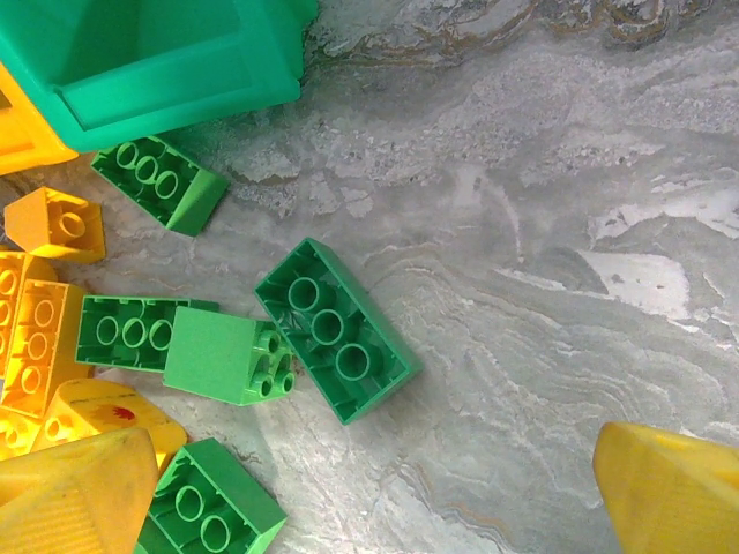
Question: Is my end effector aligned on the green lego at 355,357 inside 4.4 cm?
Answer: yes

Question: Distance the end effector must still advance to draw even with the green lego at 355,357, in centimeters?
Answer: Along the tool axis, the green lego at 355,357 sits beyond the tool tip by 6.9 cm.

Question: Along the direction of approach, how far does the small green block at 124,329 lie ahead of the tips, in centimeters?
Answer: The approach depth from the fingertips to the small green block at 124,329 is about 10.2 cm.

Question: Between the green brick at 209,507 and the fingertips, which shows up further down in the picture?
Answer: The green brick at 209,507 is further down in the picture.

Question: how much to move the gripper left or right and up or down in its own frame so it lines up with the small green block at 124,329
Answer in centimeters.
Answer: The alignment correction needed for the small green block at 124,329 in the tool frame is 11.1 cm to the left and 3.4 cm down.

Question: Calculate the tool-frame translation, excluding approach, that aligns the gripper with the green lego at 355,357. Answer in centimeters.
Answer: Aligning the claw with the green lego at 355,357 in the end effector's frame takes 0.7 cm to the left and 2.6 cm down.

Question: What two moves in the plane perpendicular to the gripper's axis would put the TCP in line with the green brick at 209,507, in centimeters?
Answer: Aligning the claw with the green brick at 209,507 in the gripper's frame takes 6.4 cm to the left and 8.5 cm down.

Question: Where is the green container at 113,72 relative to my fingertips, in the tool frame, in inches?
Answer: Using the gripper's own axes, the move from the fingertips to the green container at 113,72 is 4.3 in to the left, 2.8 in up and 5.5 in forward.

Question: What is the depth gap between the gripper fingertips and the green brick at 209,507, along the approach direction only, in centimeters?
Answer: Along where the gripper points, the separation between its tips and the green brick at 209,507 is 5.2 cm.

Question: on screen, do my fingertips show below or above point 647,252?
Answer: In the image, the fingertips are below point 647,252.

